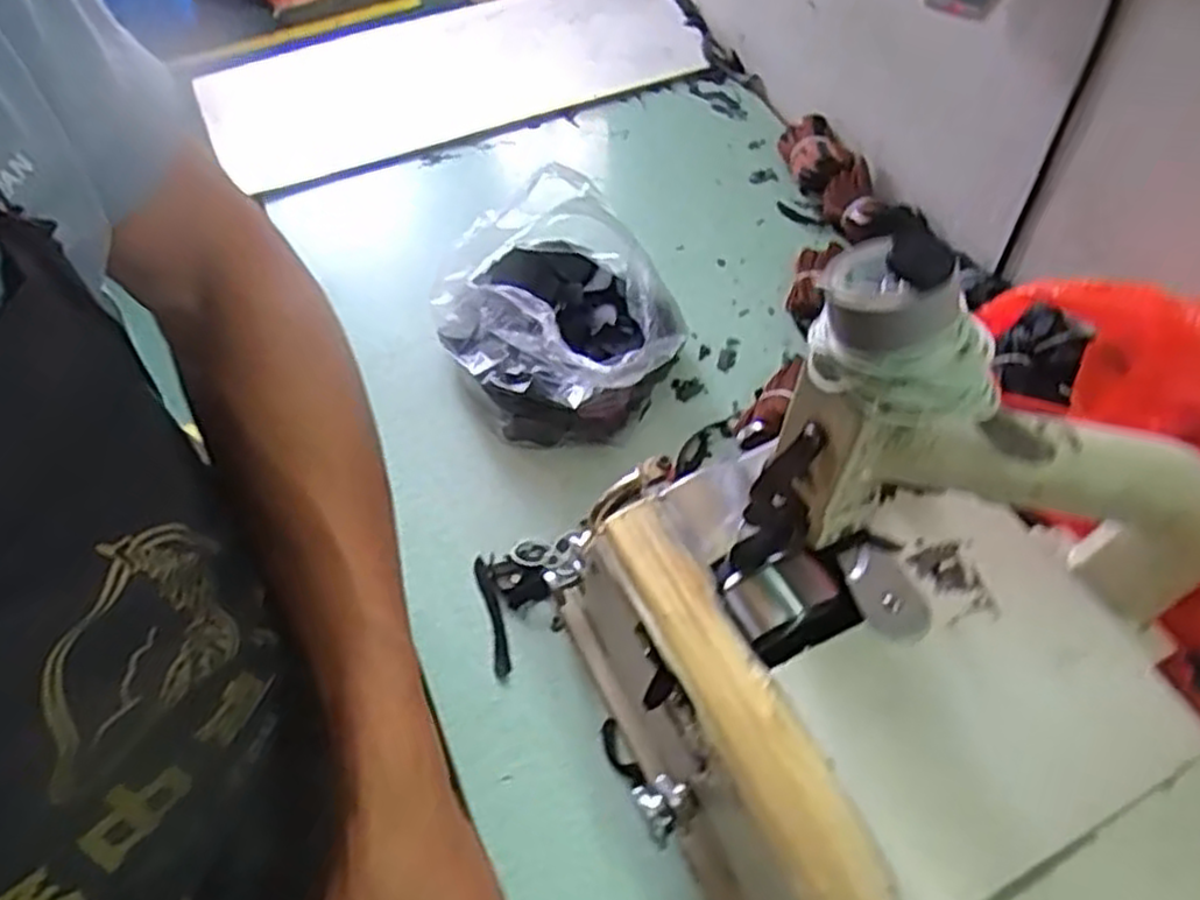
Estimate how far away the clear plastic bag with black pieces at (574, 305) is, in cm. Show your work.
Endpoints: (476, 219), (632, 420)
True size: about 20.8 cm
Apparent size = sqrt((632 - 476)^2 + (420 - 219)^2) = 254 px
Focal length: about 850 px
Distance from the camera = focal length * true size / apparent size = 850 * 20.8 / 254 = 69.6 cm
